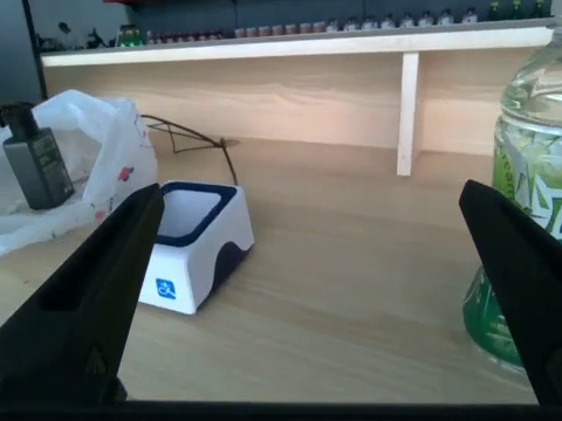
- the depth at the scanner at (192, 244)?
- 0.307 m
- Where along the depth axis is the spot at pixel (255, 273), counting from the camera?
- 0.357 m
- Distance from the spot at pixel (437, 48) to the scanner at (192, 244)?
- 0.319 m
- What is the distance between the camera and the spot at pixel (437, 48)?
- 0.399 m
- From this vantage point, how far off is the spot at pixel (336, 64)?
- 0.550 m
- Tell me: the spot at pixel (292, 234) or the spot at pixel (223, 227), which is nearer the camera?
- the spot at pixel (223, 227)
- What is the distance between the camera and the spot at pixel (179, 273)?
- 0.300 m
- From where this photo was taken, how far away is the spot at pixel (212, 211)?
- 0.344 m
